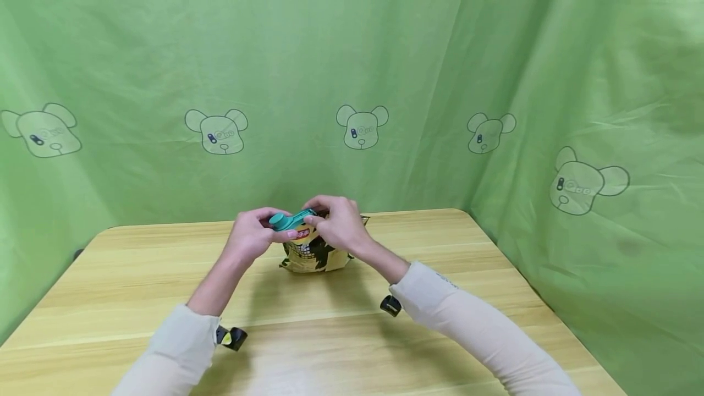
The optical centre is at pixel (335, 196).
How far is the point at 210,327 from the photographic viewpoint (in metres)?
0.33

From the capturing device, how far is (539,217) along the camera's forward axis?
55.0 cm

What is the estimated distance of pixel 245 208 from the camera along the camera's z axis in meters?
0.72

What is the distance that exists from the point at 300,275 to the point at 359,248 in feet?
0.87

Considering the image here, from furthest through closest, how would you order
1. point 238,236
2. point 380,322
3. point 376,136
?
point 376,136, point 380,322, point 238,236

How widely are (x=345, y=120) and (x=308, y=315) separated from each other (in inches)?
17.93

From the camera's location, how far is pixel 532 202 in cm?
58.0

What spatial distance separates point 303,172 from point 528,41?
1.852ft

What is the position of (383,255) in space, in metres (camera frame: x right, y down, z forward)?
(0.065, 0.090, 0.362)

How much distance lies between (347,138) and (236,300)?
17.83 inches

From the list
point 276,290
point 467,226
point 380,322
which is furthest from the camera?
point 467,226

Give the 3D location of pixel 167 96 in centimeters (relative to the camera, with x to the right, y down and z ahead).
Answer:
(-32.1, -21.2, 50.8)

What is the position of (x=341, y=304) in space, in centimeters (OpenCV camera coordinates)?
(1.2, 23.8, 52.6)

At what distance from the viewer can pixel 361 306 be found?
0.52 metres

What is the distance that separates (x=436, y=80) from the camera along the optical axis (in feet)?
1.88

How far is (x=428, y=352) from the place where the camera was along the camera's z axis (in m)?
0.45

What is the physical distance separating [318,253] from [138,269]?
387 mm

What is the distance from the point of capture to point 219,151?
0.60 metres

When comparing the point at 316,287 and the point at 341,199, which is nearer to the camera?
the point at 341,199

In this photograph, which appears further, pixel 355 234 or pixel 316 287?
pixel 316 287

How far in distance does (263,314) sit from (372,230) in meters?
0.35

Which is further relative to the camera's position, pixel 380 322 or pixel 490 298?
pixel 490 298

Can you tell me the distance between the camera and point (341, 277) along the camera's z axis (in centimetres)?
58.3
